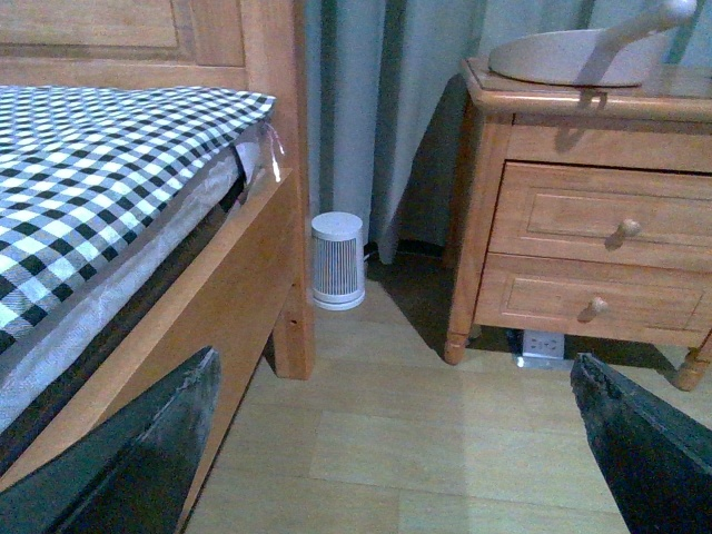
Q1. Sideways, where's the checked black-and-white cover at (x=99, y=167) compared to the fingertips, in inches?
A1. 7.0 left

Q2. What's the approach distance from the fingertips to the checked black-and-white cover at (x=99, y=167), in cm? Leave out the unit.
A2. 21.0

